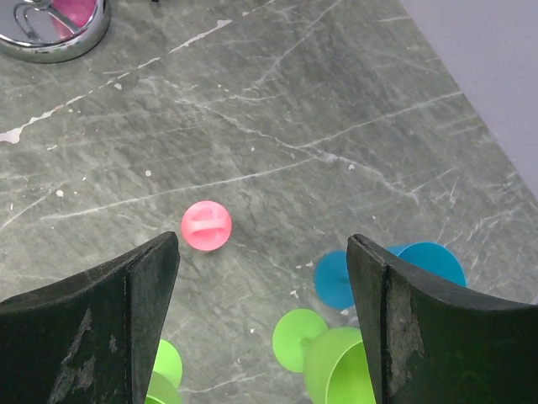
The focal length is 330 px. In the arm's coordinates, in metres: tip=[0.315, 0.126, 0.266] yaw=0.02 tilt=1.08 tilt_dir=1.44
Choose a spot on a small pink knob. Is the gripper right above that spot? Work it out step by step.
Small pink knob: pixel (206, 222)
Spot straight below the gripper: (216, 250)
Gap right in the picture ≈ -0.021 m
Gap up in the picture ≈ 0.018 m
Picture right, in the arm's axes = (cos(yaw), sin(yaw)) = (cos(0.02), sin(0.02)) = (1.000, 0.020)
Picture up, in the arm's axes = (-sin(yaw), cos(yaw)) = (-0.020, 1.000)
Move = gap right × picture right + gap up × picture up = -0.021 × (1.000, 0.020) + 0.018 × (-0.020, 1.000) = (-0.021, 0.018) m
New position = tip + move = (0.315, 0.126) + (-0.021, 0.018) = (0.294, 0.144) m
Distance to move = √((-0.021)² + 0.018²) = 0.028 m
Lined up (within 0.02 m)? 0.028 ≥ 0.02, so no
